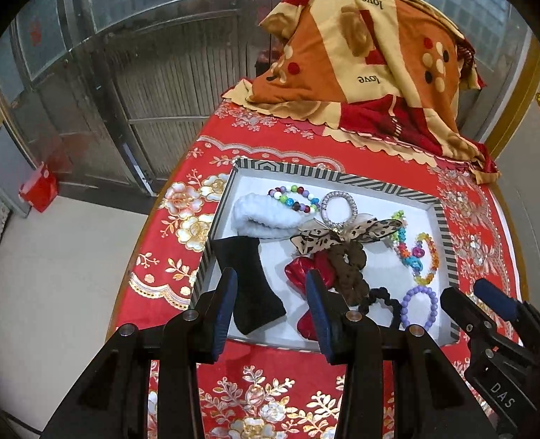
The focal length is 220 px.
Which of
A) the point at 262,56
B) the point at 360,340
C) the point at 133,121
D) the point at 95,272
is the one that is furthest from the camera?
the point at 95,272

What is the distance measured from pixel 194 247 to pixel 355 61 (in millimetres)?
511

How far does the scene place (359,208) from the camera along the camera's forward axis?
299 millimetres

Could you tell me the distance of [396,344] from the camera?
0.212 feet

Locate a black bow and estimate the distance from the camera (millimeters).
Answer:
[252, 289], 205 millimeters

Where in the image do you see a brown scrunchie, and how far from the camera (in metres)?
(350,271), 0.223 metres

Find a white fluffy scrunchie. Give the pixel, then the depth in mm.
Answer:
[262,218], 240 mm

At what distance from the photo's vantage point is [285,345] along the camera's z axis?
20.4 centimetres

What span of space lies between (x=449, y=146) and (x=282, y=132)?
42.4 centimetres

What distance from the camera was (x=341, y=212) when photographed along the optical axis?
0.29 metres

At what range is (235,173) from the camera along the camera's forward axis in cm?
29.5

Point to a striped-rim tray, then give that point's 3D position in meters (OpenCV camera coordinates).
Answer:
(343, 176), at (0.103, -0.060, 0.289)

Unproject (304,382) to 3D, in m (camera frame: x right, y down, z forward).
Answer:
(0.037, 0.174, 0.183)

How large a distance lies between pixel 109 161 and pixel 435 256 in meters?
1.47

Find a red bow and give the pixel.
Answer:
[308,268]

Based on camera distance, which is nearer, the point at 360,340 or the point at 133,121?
the point at 360,340

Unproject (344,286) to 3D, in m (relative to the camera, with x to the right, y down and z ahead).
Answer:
(0.082, 0.073, 0.219)

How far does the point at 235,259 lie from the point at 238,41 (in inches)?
26.01

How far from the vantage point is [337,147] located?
1.227ft

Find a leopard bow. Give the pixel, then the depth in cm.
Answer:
(347, 236), 25.2 cm

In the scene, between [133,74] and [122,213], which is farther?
[122,213]

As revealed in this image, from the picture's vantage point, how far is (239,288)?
0.20 metres

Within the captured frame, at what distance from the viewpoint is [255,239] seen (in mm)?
255
